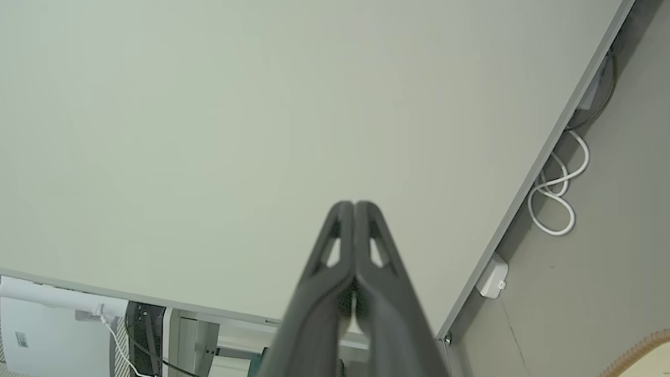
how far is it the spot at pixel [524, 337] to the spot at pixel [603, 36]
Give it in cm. 58.3 centimetres.
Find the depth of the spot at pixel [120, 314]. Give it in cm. 106.7 centimetres.
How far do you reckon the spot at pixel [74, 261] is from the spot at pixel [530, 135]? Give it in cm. 98.2 centimetres.
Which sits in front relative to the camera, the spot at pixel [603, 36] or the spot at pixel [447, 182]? The spot at pixel [603, 36].
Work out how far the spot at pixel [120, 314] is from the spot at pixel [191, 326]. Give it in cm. 20.5 centimetres.
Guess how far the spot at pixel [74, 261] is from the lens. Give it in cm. 90.8 centimetres.
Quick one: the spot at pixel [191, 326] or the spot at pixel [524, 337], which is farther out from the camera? The spot at pixel [191, 326].
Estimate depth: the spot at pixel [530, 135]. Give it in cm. 73.9 centimetres.
